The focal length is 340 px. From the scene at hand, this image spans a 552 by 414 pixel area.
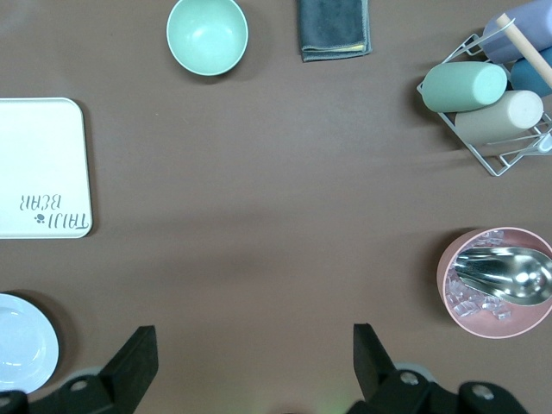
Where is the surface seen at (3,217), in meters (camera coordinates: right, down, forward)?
(-0.539, 0.018, 0.649)

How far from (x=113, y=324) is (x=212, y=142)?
16.68 inches

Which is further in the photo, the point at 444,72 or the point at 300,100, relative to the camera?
the point at 300,100

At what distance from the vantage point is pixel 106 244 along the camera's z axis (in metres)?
0.654

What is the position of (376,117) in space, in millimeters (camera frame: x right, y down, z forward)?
(180, -166, 608)

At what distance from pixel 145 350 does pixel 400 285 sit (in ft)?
1.972

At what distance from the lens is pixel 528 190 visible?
0.620 metres

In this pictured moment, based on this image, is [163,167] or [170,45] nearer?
[170,45]

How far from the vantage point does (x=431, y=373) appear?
0.676 m

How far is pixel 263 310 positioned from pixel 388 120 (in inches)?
17.18

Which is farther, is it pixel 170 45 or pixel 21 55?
pixel 21 55

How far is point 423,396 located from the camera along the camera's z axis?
9.6cm

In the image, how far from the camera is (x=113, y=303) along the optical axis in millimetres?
671

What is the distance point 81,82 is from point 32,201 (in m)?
0.249

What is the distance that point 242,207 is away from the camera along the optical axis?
0.637m

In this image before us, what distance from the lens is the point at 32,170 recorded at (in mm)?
635

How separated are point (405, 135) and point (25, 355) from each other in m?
0.869

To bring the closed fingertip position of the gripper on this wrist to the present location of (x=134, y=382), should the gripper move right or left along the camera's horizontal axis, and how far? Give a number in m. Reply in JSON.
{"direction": "left", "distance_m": 0.043}

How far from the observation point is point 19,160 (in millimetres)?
633

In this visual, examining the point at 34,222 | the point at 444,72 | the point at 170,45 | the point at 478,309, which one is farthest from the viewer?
the point at 34,222

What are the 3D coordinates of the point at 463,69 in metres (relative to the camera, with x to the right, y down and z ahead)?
(0.265, -0.199, 0.473)

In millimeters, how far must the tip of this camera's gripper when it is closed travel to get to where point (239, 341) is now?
559

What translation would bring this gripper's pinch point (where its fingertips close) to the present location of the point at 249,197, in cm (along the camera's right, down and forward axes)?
(-4.3, -8.1, 47.0)

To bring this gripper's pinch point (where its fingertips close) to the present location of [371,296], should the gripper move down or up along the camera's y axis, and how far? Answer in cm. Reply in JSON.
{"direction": "down", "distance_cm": 11.3}

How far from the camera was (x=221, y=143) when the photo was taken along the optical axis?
0.621 metres

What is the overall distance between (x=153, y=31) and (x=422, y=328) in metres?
0.760

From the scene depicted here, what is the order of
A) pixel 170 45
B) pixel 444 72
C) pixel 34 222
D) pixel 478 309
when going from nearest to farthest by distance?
pixel 444 72, pixel 170 45, pixel 478 309, pixel 34 222
